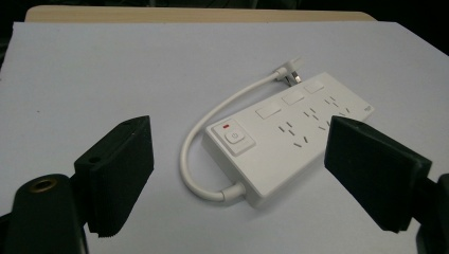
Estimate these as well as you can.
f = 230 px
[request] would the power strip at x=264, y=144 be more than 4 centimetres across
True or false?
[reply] True
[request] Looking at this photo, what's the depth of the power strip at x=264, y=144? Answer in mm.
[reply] 223 millimetres
